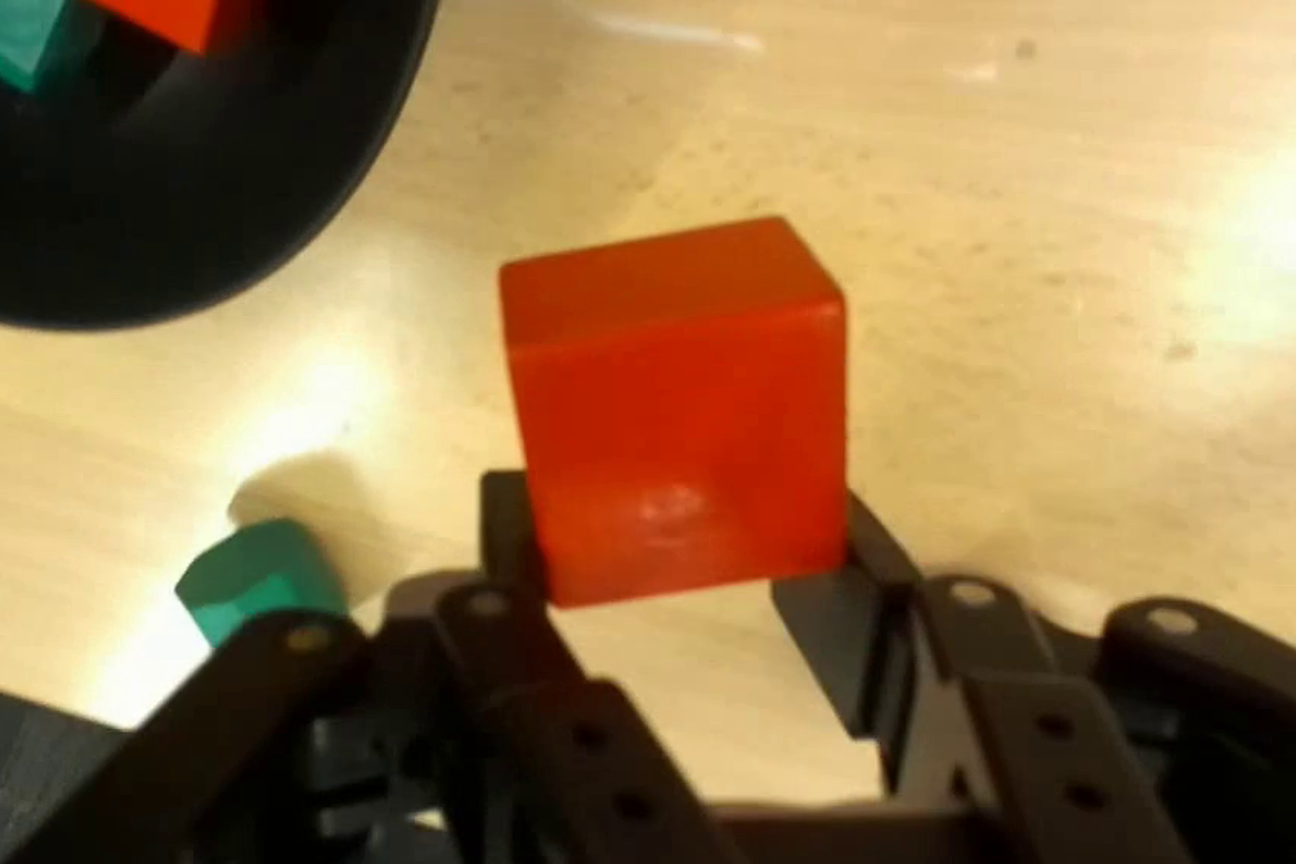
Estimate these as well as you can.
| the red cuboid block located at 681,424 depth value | 128 millimeters |
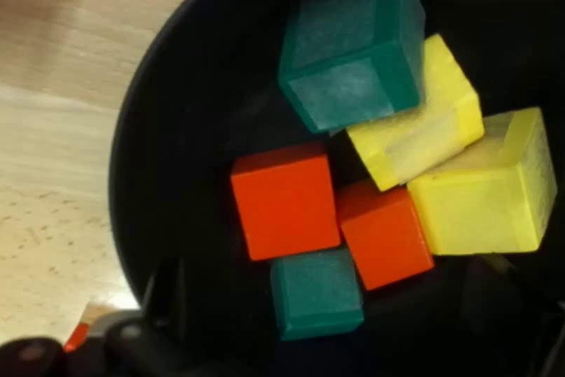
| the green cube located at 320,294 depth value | 207 millimeters |
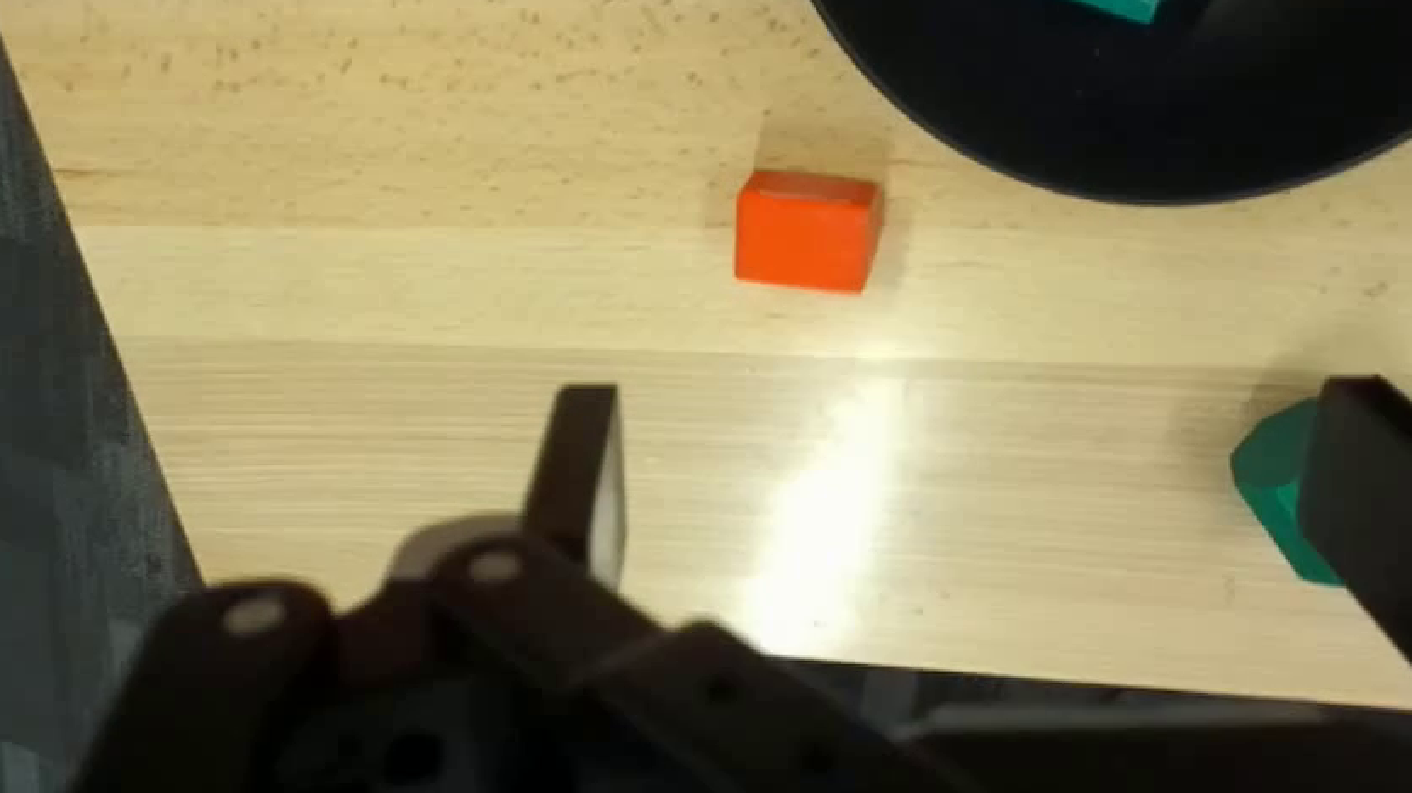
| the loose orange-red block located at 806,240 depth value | 348 millimeters |
